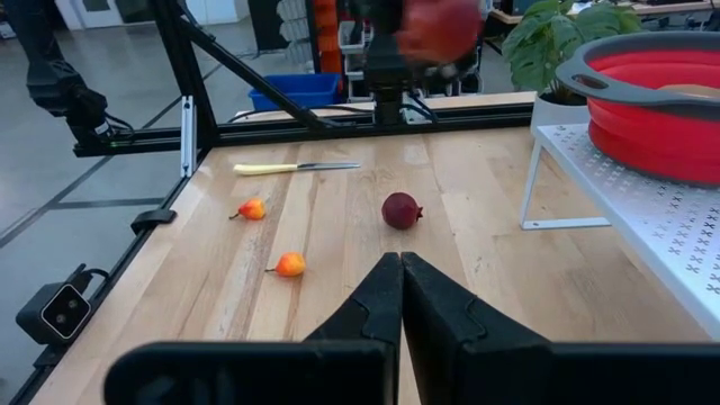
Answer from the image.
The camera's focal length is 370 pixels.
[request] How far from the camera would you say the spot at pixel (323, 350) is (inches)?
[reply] approx. 1.3 inches
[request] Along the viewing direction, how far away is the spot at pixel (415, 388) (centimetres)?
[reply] approx. 31.0 centimetres
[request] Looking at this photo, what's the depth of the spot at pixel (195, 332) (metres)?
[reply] approx. 0.372 metres
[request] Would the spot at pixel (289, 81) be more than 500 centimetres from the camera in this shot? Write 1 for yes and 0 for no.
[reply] 0
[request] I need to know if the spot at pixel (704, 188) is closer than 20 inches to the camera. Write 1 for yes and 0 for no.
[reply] 1
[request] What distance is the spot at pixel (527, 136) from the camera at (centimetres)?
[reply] approx. 66.8 centimetres
